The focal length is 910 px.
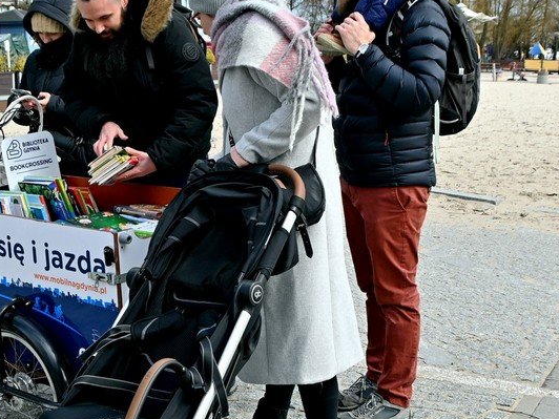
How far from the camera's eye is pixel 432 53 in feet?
12.3

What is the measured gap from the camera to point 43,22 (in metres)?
4.79

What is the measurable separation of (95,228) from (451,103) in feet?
5.43

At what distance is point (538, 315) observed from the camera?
5962 millimetres

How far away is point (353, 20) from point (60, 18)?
1854 millimetres

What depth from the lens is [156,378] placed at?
8.88ft

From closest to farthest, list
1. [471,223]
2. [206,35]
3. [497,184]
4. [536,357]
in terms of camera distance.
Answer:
1. [206,35]
2. [536,357]
3. [471,223]
4. [497,184]

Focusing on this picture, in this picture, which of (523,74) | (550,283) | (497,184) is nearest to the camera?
(550,283)

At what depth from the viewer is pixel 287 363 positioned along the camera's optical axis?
3.29 m

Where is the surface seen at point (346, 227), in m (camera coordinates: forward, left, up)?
(4.45, -0.33, -0.09)

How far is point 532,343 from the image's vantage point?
17.6 feet

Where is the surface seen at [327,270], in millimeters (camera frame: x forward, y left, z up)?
(3372, -178, -225)

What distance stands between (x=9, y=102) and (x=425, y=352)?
8.64 ft

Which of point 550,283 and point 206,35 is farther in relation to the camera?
point 550,283

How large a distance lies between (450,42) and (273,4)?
1.08 metres

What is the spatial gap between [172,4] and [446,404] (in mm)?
2305

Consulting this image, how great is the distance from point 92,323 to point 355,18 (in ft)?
5.22

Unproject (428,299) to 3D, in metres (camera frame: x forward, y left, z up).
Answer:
(6.33, -1.04, -0.63)

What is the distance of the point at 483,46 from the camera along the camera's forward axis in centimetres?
6246

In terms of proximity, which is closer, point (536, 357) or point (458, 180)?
point (536, 357)

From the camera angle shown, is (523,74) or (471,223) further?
(523,74)

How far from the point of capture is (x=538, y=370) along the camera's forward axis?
4919 mm

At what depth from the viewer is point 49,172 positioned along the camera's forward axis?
4173 millimetres
